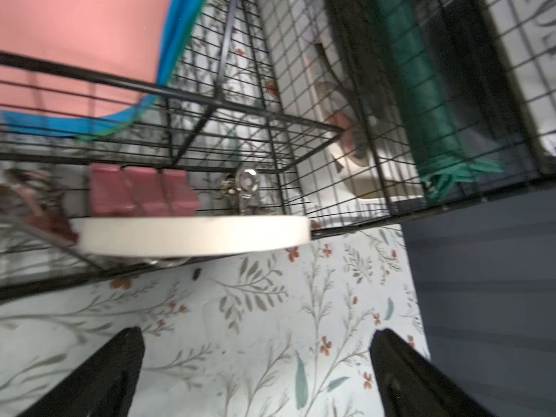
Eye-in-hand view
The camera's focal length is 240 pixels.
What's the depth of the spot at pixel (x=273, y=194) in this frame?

The camera is 21.1cm from the spot at pixel (x=273, y=194).

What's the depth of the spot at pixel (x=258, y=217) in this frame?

The camera is 7.5cm from the spot at pixel (x=258, y=217).

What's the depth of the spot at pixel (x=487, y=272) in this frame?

The camera is 32.4cm from the spot at pixel (x=487, y=272).

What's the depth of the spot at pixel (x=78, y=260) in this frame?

The camera is 11.7cm from the spot at pixel (x=78, y=260).

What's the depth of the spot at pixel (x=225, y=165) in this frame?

The camera is 18.5cm from the spot at pixel (x=225, y=165).

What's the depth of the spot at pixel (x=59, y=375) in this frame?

The camera is 10.5cm from the spot at pixel (x=59, y=375).

